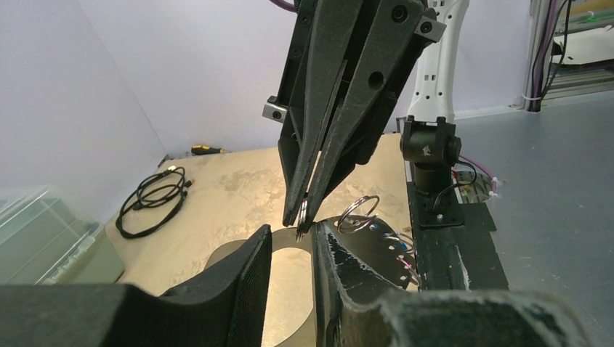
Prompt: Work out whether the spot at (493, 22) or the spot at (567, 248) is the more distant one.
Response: the spot at (493, 22)

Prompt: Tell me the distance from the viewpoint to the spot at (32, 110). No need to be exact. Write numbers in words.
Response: sixty-six centimetres

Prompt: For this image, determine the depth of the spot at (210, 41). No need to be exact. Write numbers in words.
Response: seventy-eight centimetres

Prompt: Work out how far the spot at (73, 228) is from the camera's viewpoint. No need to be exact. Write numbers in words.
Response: fifty-one centimetres

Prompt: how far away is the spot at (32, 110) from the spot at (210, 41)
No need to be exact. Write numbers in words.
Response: forty-one centimetres

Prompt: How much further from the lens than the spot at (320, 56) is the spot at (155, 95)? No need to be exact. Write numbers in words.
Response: seventy-six centimetres

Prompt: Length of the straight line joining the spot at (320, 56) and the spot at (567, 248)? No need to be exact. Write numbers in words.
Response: forty-seven centimetres

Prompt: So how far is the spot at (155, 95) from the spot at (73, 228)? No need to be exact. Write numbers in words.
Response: fifty-one centimetres

